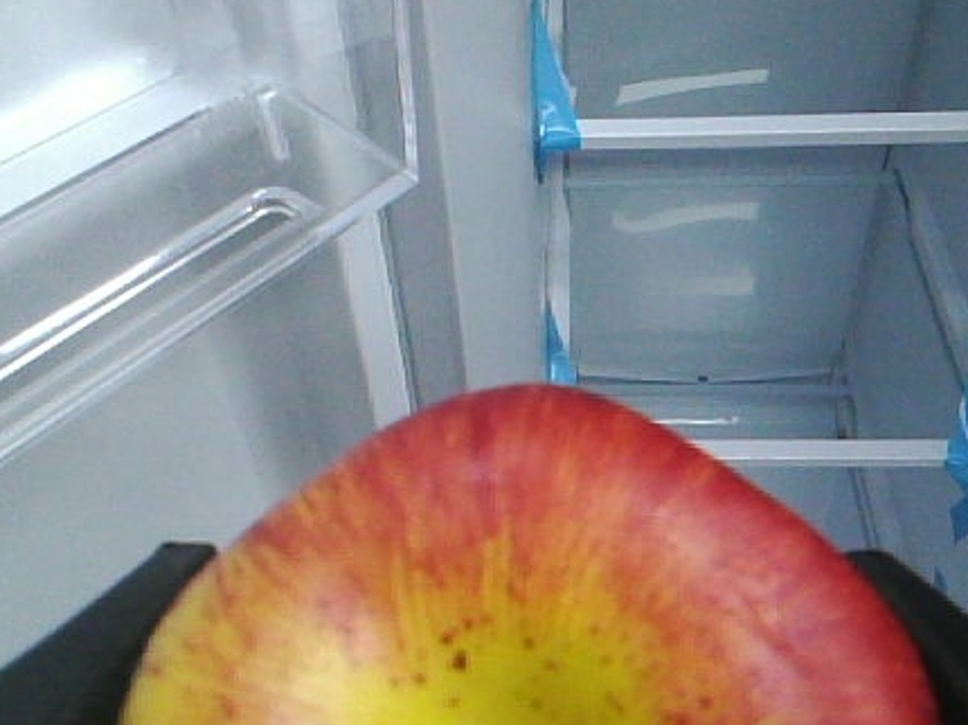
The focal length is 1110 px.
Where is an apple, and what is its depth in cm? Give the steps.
Position in the image: (530, 672)
Edge pixels: (145, 655), (917, 655)
Apparent size = 917 - 145 = 772 px
True size: about 6.3 cm
Depth = focal length * true size / apparent size = 1110 * 6.3 / 772 = 9.1 cm
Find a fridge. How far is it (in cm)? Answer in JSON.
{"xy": [771, 79], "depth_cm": 95.8}
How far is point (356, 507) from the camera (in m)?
0.093
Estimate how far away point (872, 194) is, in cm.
101.6
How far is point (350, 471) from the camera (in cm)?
9.7
